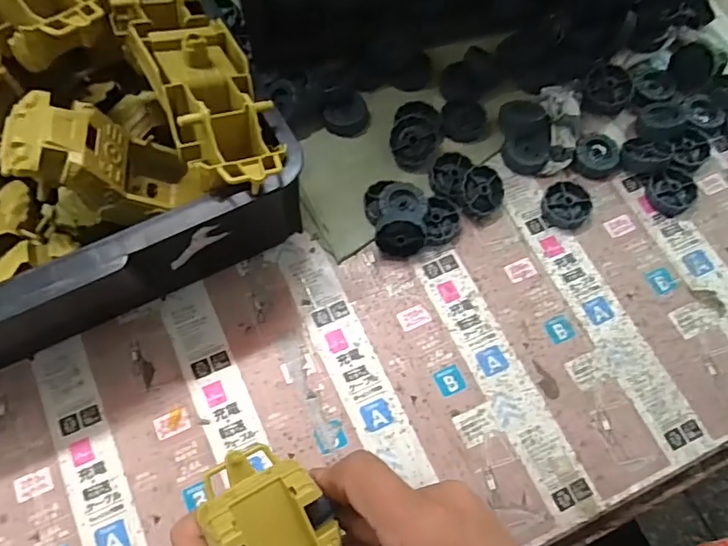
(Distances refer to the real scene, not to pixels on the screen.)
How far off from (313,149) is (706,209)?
332mm

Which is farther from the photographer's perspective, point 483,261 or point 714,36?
point 714,36

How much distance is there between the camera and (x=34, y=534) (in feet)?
1.08

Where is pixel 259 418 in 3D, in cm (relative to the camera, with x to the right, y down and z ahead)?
(-7.4, 10.4, 36.9)

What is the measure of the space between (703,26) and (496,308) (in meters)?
0.36

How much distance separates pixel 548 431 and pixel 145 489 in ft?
0.92

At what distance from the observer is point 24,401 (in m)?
0.37

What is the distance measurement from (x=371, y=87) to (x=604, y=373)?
0.31 meters

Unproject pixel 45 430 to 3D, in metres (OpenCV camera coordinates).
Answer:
(-0.221, 0.110, 0.361)

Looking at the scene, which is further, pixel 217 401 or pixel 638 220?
pixel 638 220

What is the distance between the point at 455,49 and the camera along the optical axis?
494mm

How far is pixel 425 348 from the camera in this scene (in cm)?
39.6

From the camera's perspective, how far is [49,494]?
34.2 cm

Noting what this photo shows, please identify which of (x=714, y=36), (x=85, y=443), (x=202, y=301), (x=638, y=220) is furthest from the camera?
(x=714, y=36)

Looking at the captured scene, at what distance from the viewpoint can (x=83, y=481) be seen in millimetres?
346

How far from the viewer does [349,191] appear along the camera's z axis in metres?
0.45

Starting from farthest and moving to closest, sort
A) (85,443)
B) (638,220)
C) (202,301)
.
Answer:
(638,220) > (202,301) > (85,443)

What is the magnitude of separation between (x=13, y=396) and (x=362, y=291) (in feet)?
0.86

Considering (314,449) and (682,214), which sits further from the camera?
(682,214)

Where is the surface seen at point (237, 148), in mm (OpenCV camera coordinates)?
(-79, -76, 343)

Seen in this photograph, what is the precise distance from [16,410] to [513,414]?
351mm

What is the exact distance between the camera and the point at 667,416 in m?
0.38

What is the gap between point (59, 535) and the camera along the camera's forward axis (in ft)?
1.09
